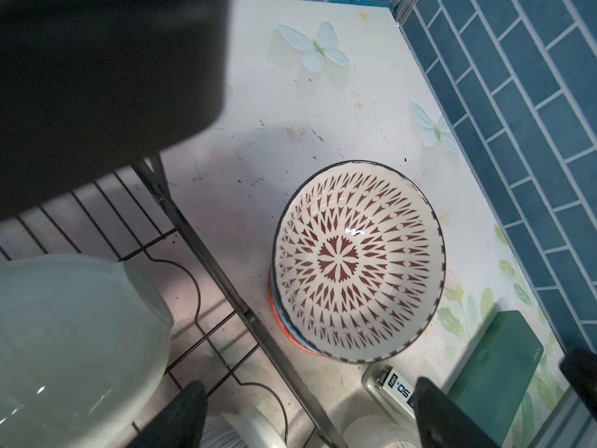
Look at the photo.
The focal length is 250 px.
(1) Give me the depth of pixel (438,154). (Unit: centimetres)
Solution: It's about 43.6 cm away.
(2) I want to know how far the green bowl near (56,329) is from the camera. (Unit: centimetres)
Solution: 11.6 cm from the camera.
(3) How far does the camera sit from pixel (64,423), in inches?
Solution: Roughly 4.4 in.
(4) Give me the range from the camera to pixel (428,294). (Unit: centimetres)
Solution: That's 16.2 cm.
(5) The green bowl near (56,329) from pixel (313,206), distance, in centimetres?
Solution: I'd say 14.7 cm.
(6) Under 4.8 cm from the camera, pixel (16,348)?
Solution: No.
